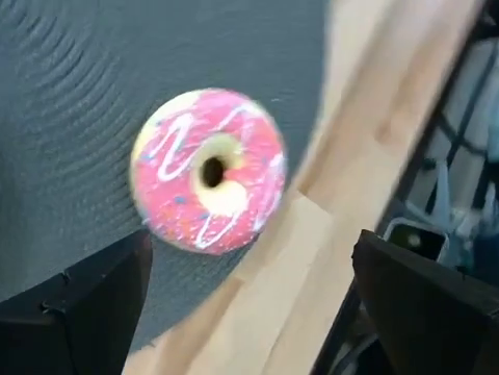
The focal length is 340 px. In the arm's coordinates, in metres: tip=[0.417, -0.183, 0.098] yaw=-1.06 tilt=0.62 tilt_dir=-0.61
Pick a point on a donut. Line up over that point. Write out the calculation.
Donut: pixel (208, 170)
Going straight down, the gripper lands at: (193, 226)
Error right in the picture ≈ 0.010 m
Error up in the picture ≈ 0.024 m
Picture right, in the arm's axes = (cos(yaw), sin(yaw)) = (cos(-1.06), sin(-1.06)) = (0.489, -0.872)
Picture up, in the arm's axes = (-sin(yaw), cos(yaw)) = (0.872, 0.489)
Move = error right * picture right + error up * picture up = 0.010 * (0.489, -0.872) + 0.024 * (0.872, 0.489) = (0.026, 0.003) m
Goal = tip + move = (0.417, -0.183) + (0.026, 0.003) = (0.443, -0.180) m
Length of the move = sqrt(0.026^2 + 0.003^2) = 0.026 m
Lined up before the move (within 0.02 m)? 0.026 >= 0.02, so no
